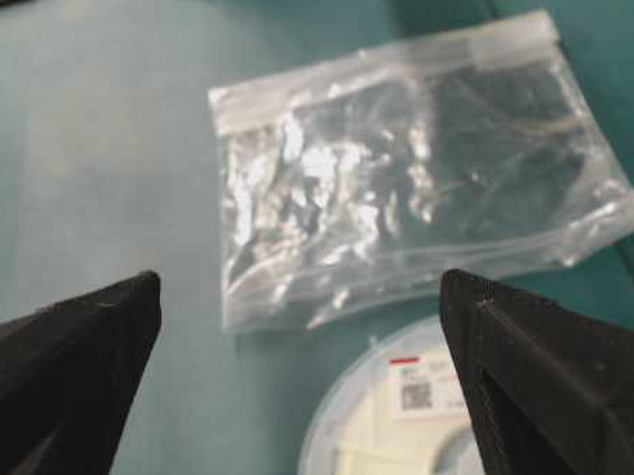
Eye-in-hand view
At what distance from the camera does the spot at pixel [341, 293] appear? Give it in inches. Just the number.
19.2
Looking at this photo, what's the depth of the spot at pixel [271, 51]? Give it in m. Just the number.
0.649
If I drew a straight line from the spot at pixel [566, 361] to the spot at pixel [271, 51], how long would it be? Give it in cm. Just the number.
57.1
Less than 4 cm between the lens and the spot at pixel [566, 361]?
nope
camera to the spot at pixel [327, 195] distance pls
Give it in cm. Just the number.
53.4
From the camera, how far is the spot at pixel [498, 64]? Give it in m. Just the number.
0.577
